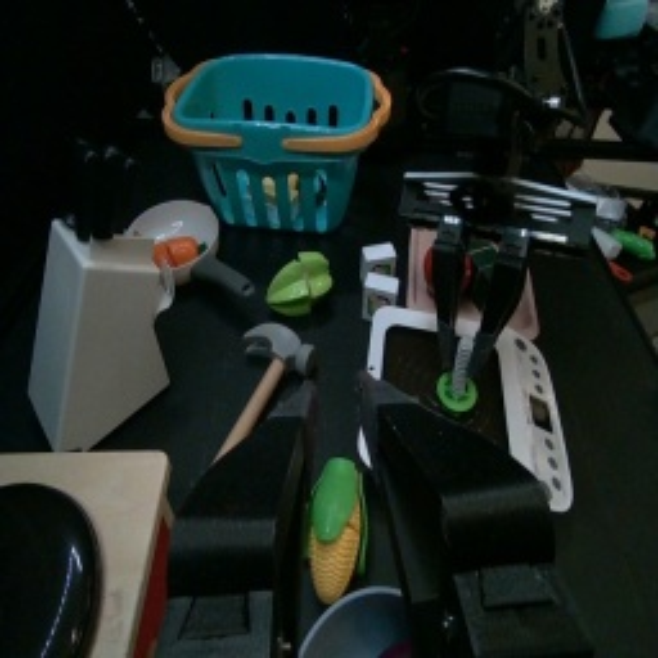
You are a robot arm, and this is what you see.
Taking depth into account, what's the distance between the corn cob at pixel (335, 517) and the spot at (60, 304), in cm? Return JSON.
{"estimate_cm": 25.1}
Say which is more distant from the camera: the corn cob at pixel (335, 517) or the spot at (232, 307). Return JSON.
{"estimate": "spot at (232, 307)"}
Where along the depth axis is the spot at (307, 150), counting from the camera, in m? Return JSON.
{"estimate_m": 0.453}
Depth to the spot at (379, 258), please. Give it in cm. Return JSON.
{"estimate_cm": 47.3}
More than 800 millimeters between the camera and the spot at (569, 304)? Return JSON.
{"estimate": false}
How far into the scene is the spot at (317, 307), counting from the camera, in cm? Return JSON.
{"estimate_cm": 47.5}
